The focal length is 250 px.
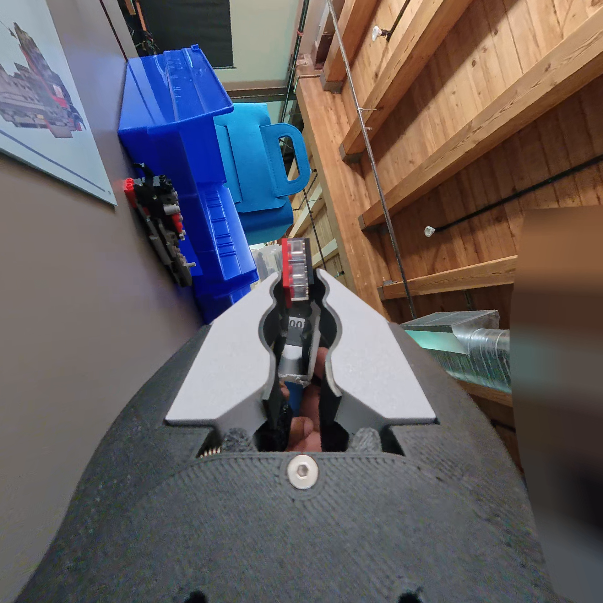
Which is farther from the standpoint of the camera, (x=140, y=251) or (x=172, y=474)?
(x=140, y=251)

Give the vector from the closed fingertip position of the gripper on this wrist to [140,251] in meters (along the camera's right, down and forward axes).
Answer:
(-0.126, -0.023, 0.045)

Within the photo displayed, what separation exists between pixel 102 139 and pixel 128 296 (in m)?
0.121

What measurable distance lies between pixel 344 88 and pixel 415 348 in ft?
18.421

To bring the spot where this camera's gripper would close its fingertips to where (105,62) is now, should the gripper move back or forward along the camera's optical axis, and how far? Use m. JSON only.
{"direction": "forward", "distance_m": 0.093}

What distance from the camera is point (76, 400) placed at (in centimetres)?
8.8

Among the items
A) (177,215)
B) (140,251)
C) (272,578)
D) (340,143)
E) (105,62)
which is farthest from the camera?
(340,143)

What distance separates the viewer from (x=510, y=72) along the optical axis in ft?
6.804

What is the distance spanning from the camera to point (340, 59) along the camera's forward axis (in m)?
3.811

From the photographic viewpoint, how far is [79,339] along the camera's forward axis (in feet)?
0.320

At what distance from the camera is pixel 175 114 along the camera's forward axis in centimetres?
22.7

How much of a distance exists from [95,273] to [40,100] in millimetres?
76

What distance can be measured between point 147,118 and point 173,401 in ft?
0.888

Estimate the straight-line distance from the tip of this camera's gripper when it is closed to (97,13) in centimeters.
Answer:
37.2

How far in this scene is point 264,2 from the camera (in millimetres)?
3336

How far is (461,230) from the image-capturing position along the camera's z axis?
112.17 inches

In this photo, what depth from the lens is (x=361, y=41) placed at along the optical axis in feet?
11.806

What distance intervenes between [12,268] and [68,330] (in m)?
0.027

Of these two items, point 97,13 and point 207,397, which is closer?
point 207,397

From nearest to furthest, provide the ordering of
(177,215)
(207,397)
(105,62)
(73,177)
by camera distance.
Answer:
(207,397) → (73,177) → (177,215) → (105,62)

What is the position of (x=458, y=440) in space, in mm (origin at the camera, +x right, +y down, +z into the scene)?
(37, 33, 59)

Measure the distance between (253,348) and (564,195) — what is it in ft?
9.470

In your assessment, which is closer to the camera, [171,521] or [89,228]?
[171,521]

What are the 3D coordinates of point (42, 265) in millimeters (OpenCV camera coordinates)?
(-90, -13, 88)

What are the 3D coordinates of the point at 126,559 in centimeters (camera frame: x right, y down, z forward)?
(-2.8, 4.1, 4.0)

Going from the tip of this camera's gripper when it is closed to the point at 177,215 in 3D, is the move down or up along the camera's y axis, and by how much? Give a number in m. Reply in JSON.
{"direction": "up", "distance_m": 0.059}

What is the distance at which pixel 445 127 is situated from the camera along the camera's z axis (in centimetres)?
273.6
